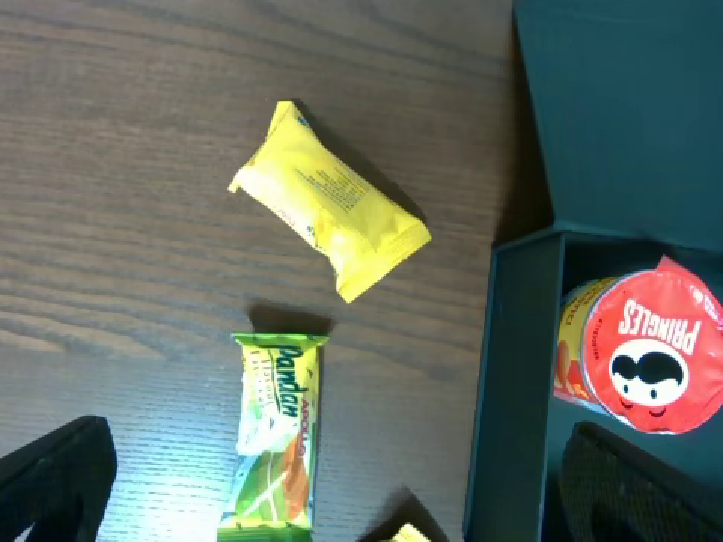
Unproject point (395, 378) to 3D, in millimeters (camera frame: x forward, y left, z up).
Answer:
(305, -20, -67)

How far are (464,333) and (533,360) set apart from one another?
66mm

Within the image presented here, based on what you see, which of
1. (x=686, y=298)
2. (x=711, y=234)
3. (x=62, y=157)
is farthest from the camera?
(x=62, y=157)

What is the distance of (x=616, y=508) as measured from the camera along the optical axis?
8.0cm

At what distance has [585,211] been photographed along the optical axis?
9.60 inches

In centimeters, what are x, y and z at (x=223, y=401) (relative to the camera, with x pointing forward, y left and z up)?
(29.2, 8.4, -7.9)

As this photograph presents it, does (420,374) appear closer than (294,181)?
No

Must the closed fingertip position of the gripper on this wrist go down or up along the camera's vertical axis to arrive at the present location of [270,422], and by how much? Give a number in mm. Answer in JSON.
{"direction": "down", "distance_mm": 52}

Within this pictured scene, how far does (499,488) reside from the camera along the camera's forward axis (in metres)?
0.27

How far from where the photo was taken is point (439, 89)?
32.2 centimetres

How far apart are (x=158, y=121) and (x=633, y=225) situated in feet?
0.90

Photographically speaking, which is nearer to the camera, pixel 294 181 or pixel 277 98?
pixel 294 181

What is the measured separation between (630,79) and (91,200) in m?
0.34

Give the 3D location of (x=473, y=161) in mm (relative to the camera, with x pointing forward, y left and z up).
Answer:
(321, -72, 71)

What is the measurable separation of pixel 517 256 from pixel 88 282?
25.5 cm

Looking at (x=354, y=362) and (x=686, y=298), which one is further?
(x=354, y=362)

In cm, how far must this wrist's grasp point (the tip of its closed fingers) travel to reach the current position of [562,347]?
17.6

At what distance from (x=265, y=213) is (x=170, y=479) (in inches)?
6.72

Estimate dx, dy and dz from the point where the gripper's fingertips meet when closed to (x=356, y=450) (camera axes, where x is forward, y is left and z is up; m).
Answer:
(0.204, -0.002, -0.076)

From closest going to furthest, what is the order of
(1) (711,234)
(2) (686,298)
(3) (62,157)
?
1. (2) (686,298)
2. (1) (711,234)
3. (3) (62,157)

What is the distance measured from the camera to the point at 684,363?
218 mm

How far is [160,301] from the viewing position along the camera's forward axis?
0.29 metres

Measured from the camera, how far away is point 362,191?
0.28 meters

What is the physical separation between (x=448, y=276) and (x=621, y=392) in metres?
0.12

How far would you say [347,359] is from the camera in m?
0.30

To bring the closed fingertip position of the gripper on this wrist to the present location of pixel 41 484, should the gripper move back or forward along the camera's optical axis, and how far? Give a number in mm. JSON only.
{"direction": "back", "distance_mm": 24}

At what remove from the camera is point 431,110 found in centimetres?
32.0
